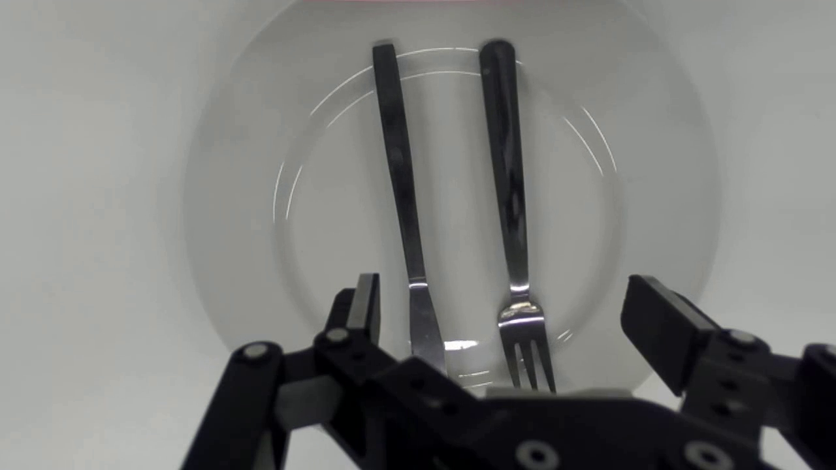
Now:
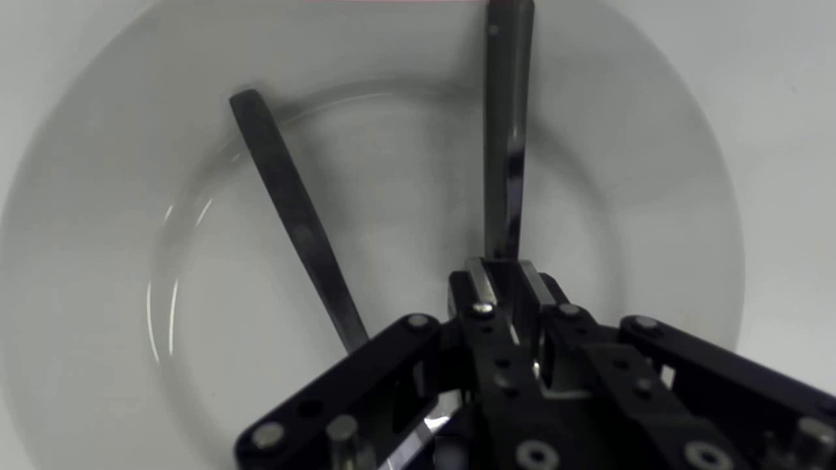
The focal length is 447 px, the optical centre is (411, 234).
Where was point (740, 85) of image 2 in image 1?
[768, 104]
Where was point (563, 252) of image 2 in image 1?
[592, 220]
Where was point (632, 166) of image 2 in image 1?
[657, 161]
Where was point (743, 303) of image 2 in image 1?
[737, 283]
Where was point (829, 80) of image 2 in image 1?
out of view
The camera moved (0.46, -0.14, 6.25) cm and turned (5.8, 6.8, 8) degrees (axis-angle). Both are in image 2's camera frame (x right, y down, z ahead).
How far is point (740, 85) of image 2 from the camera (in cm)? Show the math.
In image 1: (768, 104)
Lens distortion: small
Corrected for the turn = (768, 104) rotated by (-5.8, -6.8, -8) degrees = (665, 120)
Parallax in x = 665 - 740 = -75 px
Pixels from centre = 665 - 411 = 254 px
Depth = (focal length × move right - pixels from centre × move ahead) / parallax = (447 × 0.46 - 254 × 6.25) / (-75) = (205.62 - 1587.5) / (-75) = -1381.88 / (-75) = 18.4 cm
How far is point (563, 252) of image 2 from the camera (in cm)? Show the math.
In image 1: (592, 220)
Lens distortion: small
Corrected for the turn = (592, 220) rotated by (-5.8, -6.8, -8) degrees = (532, 244)
Parallax in x = 532 - 563 = -31 px
Pixels from centre = 532 - 411 = 121 px
Depth = (focal length × move right - pixels from centre × move ahead) / parallax = (447 × 0.46 - 121 × 6.25) / (-31) = (205.62 - 756.25) / (-31) = -550.63 / (-31) = 17.8 cm
